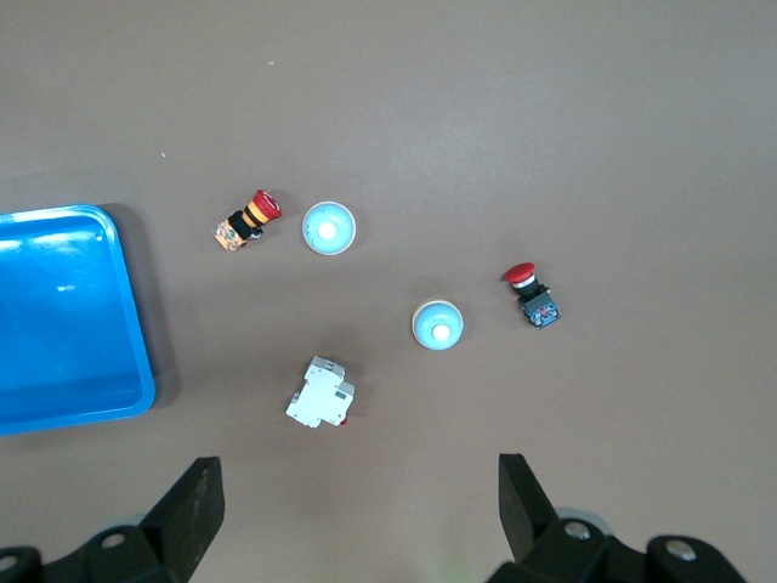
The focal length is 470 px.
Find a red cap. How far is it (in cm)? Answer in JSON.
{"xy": [522, 272], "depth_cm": 56.5}
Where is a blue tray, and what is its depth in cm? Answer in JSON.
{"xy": [74, 361], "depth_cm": 59.6}
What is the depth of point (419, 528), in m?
0.660
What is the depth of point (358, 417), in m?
0.625
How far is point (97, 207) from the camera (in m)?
0.528
